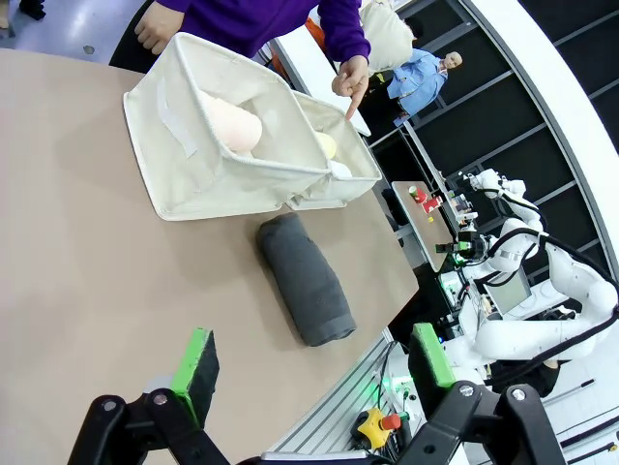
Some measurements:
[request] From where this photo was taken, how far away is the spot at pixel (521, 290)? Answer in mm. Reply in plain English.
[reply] In this image, the depth of the spot at pixel (521, 290) is roughly 2544mm.
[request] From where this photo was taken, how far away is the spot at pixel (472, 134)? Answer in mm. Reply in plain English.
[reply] In this image, the depth of the spot at pixel (472, 134) is roughly 3780mm.
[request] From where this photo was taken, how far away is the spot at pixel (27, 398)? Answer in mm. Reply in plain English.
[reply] In this image, the depth of the spot at pixel (27, 398) is roughly 200mm.
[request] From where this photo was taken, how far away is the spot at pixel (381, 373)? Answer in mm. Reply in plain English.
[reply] In this image, the depth of the spot at pixel (381, 373) is roughly 978mm.
